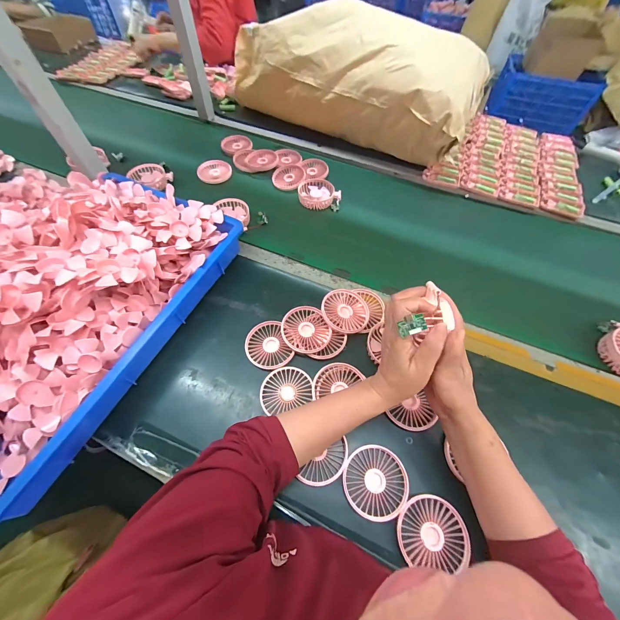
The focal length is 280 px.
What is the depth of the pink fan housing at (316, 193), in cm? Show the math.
Edge pixels: (297, 195), (341, 195)
Physical size: about 10.9 cm
Size in pixels = 341 - 297 = 44 px
Distance = focal length * physical size / size in pixels = 280 * 10.9 / 44 = 69.4 cm
